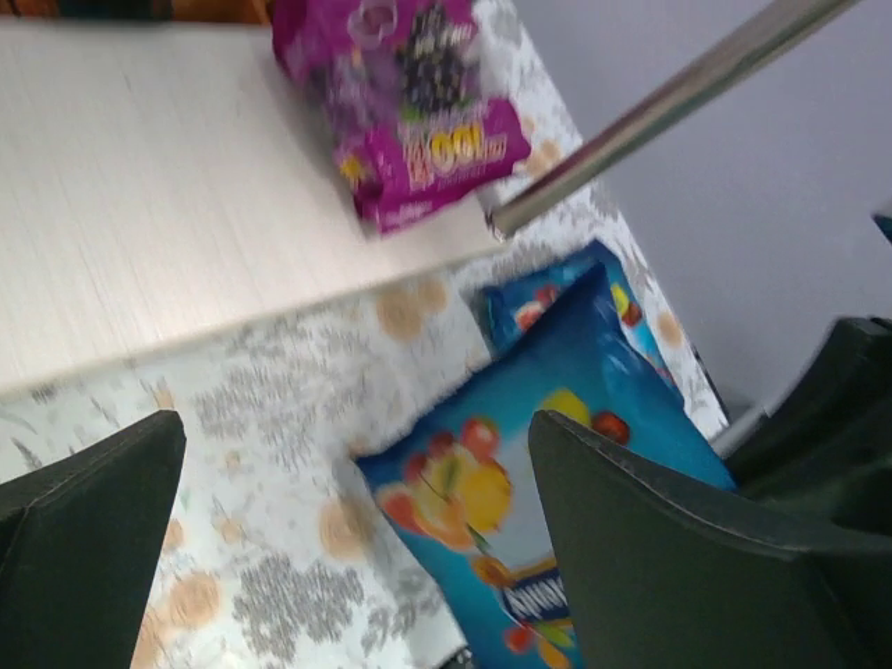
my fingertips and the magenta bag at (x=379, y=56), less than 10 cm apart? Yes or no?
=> No.
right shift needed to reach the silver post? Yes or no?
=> Yes.
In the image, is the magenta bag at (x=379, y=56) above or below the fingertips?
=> Above.
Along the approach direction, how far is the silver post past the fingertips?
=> 23.3 cm.
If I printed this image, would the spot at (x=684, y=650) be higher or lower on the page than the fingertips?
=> Lower.
